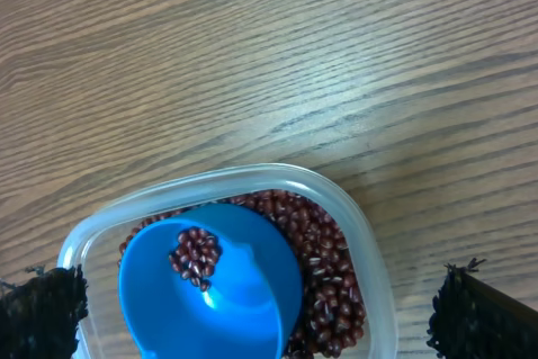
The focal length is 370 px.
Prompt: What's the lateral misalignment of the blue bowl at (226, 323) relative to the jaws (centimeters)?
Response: My estimate is 2.1cm to the left.

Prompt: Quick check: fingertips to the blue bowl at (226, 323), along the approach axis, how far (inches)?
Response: 2.9in along the approach axis.

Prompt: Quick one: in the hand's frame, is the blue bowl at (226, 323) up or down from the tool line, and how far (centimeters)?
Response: Move the gripper 9.8cm down.

